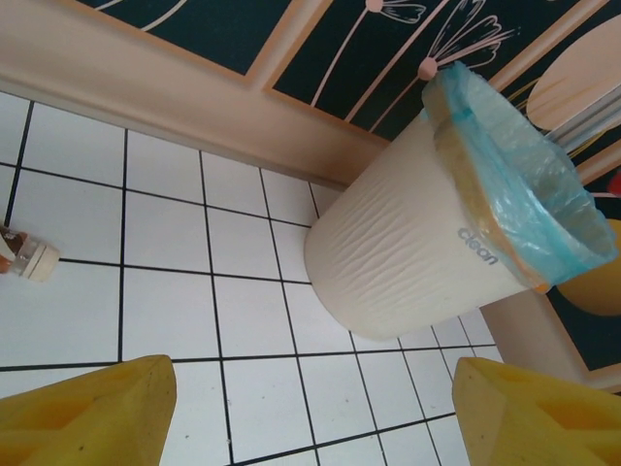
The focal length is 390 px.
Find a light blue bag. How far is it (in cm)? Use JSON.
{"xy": [524, 193], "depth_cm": 33.2}
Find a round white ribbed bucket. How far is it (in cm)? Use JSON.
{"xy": [408, 252], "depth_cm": 42.8}
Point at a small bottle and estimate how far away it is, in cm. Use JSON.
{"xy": [26, 256], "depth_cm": 31.6}
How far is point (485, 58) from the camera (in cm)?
57.3
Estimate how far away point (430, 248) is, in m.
0.409
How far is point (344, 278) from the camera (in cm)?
49.9
